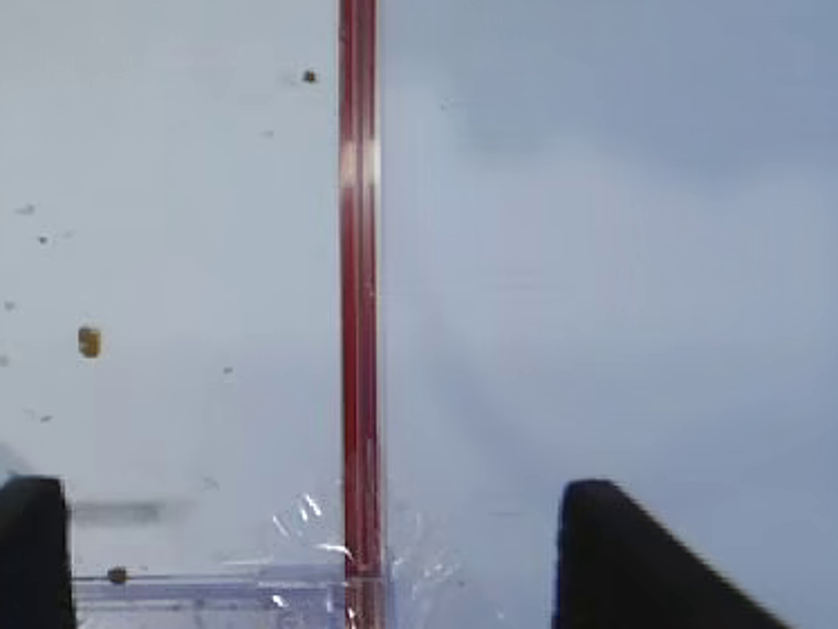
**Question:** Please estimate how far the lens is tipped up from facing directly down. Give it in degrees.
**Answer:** 5°

